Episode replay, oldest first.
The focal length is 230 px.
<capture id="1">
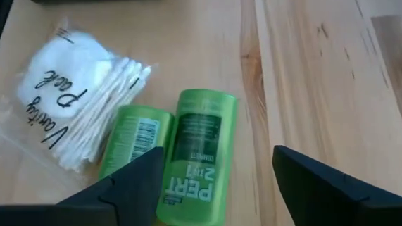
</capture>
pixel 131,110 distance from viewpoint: 14 cm
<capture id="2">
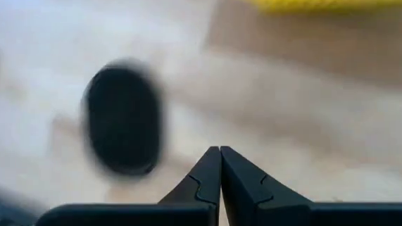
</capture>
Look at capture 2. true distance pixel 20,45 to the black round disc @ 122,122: 13 cm
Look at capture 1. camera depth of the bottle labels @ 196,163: 13 cm
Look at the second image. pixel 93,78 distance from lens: 20 cm
